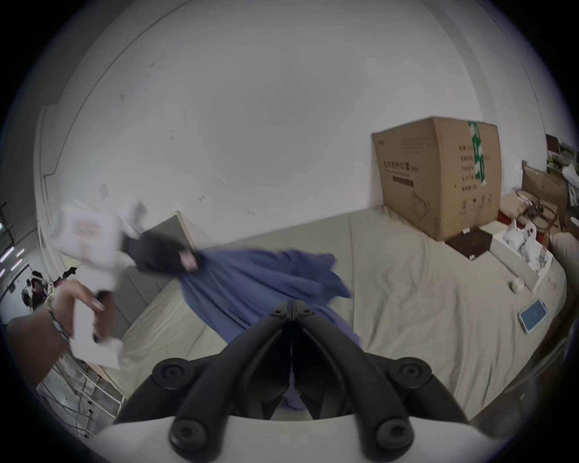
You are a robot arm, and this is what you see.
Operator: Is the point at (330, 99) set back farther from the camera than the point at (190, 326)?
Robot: Yes.
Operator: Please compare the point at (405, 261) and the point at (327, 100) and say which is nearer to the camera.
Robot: point at (405, 261)
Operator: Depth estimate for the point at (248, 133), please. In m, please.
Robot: 0.977
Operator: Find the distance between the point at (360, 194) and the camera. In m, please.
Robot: 1.092
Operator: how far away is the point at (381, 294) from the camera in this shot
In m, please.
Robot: 0.434
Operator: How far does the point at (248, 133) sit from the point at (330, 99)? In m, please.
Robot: 0.580
